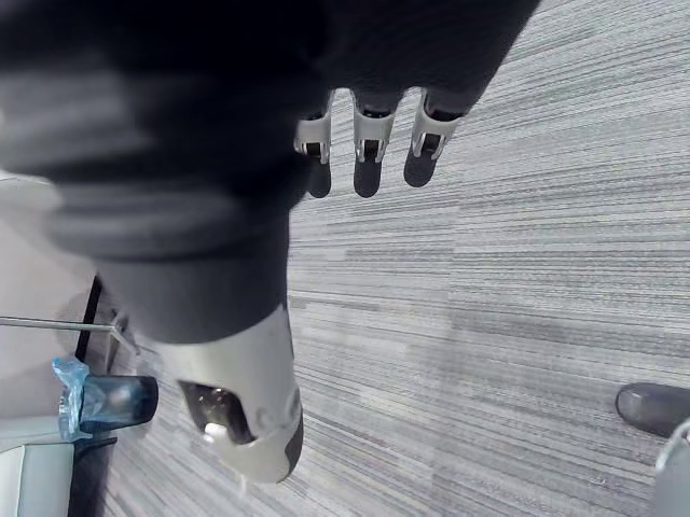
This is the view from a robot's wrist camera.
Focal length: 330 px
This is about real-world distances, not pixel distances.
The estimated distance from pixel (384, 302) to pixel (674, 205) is 0.48 meters.
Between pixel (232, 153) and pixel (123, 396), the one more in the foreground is pixel (232, 153).
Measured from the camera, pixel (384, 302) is 0.70 meters away.
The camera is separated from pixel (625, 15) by 0.54 meters.
